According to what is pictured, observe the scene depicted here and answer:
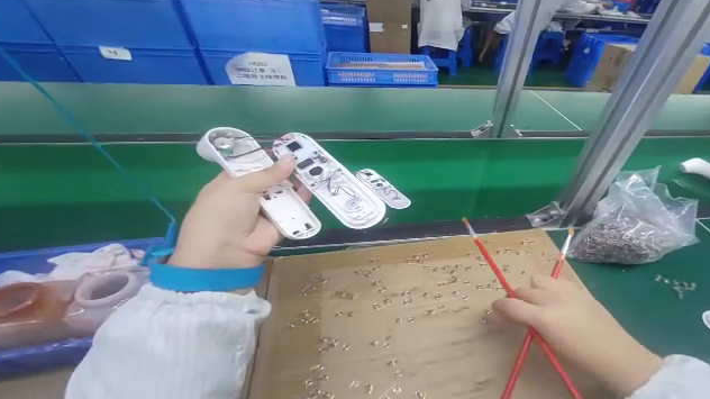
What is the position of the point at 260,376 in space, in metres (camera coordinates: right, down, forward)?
(-0.076, 0.208, 0.360)

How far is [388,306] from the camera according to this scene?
0.398m

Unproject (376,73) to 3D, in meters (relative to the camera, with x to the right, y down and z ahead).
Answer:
(0.120, -0.906, 1.874)

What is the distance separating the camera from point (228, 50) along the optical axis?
182.1 centimetres

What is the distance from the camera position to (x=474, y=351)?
34.1cm

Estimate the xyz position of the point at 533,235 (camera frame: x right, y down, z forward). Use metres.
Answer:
(0.253, 0.071, 0.459)

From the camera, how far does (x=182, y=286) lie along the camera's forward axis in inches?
10.28

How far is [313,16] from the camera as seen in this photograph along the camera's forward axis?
169.9cm

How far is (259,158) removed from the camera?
0.328 meters

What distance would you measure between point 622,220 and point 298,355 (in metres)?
0.408

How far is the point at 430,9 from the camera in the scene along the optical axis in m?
3.013

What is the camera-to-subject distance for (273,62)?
184.0cm

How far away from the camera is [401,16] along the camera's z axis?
2.631m
